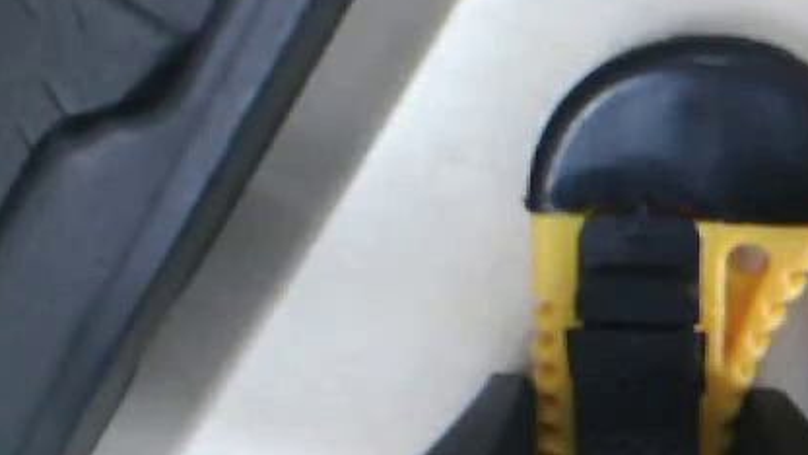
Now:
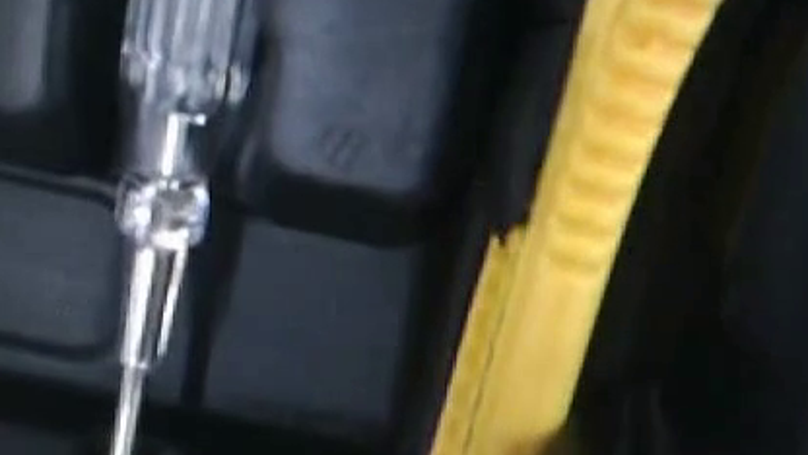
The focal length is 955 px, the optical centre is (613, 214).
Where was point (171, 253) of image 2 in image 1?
out of view
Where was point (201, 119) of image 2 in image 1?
out of view
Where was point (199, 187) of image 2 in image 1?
out of view
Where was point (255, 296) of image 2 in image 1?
out of view
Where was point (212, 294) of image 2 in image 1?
out of view
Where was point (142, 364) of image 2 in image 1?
out of view
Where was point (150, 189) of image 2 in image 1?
out of view
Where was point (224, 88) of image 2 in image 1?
out of view
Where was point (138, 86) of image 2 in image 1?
out of view
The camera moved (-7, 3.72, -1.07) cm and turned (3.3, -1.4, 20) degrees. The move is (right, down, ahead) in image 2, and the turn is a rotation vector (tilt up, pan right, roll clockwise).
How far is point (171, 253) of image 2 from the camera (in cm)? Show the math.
Match in image 1: out of view, so can't triangulate
Depth ≈ 11.0 cm
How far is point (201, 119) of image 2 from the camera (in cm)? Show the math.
Match in image 1: out of view, so can't triangulate
Depth ≈ 10.6 cm
